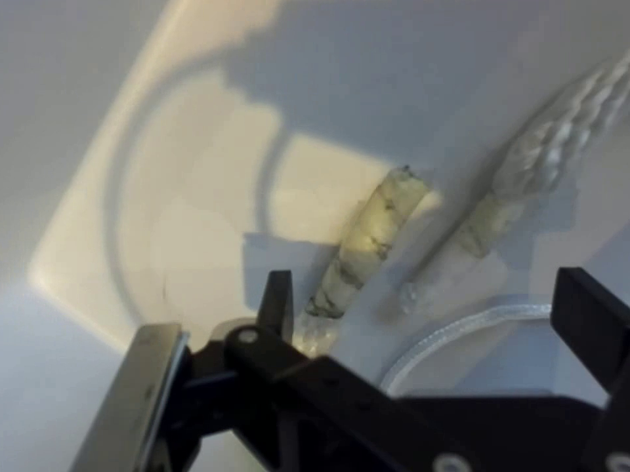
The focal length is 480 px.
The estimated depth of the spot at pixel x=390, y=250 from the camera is 180 mm.
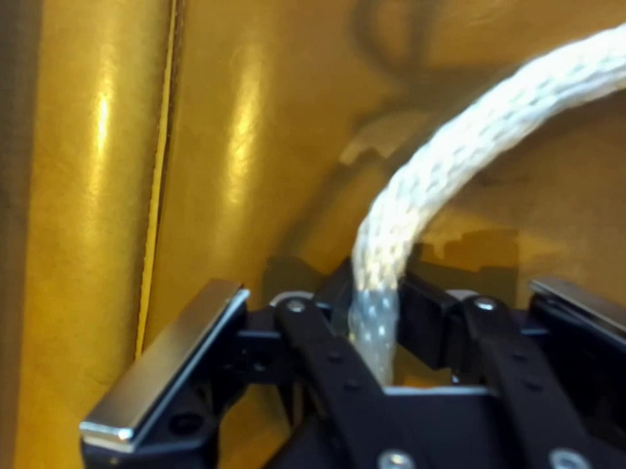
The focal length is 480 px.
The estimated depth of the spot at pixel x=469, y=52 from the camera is 158 mm.
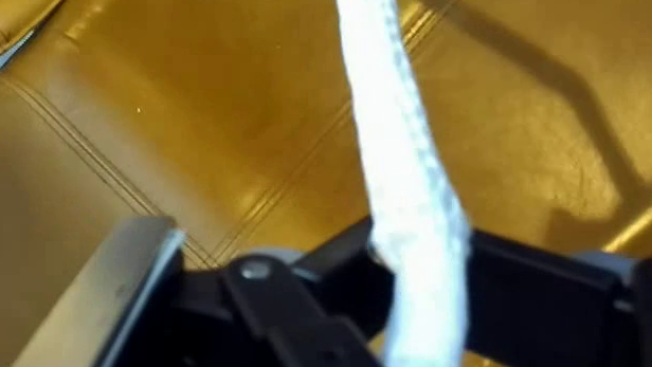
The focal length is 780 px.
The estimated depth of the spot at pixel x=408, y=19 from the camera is 537 mm.
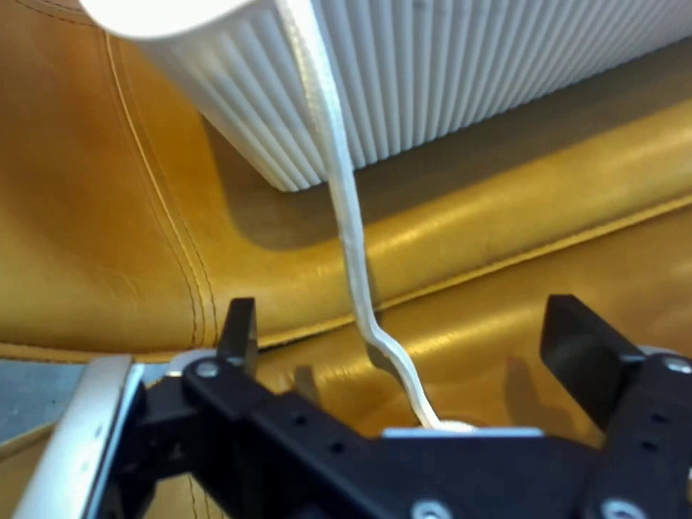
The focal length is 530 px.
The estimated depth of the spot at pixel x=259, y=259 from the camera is 256 mm.
